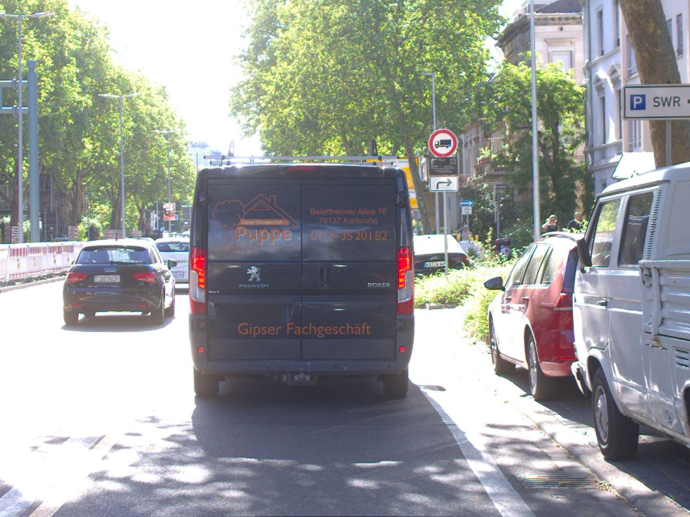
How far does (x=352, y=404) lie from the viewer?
43.9 feet

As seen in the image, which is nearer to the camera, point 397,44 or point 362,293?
point 362,293

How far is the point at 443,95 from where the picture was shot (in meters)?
66.6

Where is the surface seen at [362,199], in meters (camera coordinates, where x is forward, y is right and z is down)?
(12.73, 0.15, -0.51)

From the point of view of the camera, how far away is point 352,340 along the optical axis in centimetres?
1275

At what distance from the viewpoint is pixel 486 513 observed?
26.9 feet

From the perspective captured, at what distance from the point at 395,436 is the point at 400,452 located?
810 mm

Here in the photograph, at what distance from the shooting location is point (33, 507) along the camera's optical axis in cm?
819

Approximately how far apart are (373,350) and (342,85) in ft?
177

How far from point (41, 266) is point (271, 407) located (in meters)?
30.5

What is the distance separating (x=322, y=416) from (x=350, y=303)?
1018 mm

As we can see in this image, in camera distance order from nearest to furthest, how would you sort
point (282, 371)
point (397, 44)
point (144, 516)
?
point (144, 516) < point (282, 371) < point (397, 44)

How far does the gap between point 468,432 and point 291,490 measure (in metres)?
3.01

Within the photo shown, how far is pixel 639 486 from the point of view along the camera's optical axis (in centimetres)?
891

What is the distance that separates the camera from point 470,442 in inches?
432

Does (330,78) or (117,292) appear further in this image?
(330,78)

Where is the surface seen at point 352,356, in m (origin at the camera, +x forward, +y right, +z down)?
(12.77, 0.06, 0.84)

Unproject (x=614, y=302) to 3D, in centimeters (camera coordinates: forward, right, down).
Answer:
(955, 174, 28)

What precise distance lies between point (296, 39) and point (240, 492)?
6414cm

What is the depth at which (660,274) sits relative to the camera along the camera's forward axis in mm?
8208

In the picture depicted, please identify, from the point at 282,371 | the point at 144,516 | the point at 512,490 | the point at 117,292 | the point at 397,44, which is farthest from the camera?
the point at 397,44

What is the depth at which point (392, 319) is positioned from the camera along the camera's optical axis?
12736mm

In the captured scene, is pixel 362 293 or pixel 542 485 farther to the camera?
pixel 362 293
